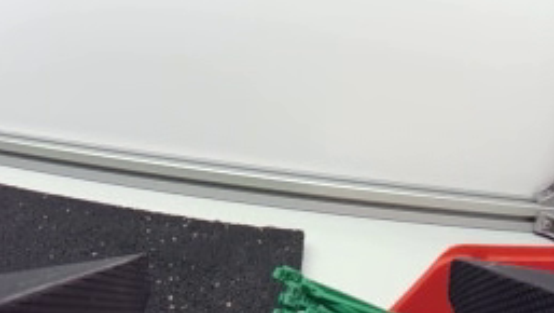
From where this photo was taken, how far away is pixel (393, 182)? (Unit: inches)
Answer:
25.0
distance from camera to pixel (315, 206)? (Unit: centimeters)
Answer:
61.3
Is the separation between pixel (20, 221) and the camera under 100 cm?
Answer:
Yes.
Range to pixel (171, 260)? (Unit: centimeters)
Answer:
45.3
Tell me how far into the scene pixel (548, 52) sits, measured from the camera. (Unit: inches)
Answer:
22.1
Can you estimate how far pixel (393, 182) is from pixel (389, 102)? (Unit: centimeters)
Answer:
10.7
